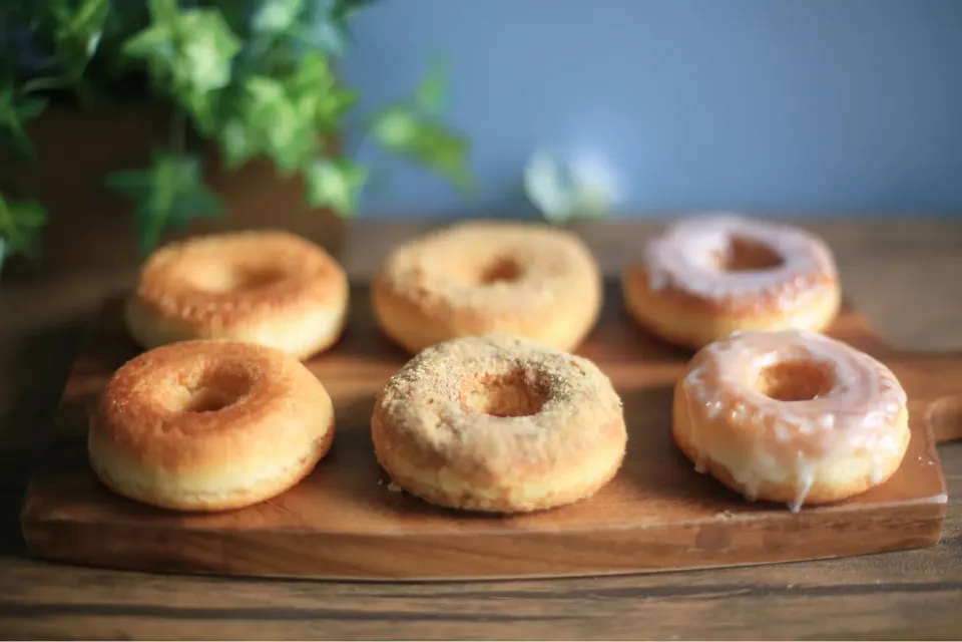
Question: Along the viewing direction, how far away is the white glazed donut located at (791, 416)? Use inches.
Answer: roughly 19.3 inches

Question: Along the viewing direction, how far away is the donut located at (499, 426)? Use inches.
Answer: roughly 19.3 inches

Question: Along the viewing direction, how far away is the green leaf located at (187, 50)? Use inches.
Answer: roughly 22.3 inches

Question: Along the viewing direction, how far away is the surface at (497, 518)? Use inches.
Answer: roughly 19.1 inches

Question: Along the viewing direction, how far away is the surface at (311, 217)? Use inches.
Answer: roughly 25.7 inches

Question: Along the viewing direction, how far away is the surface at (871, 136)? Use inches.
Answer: roughly 27.8 inches

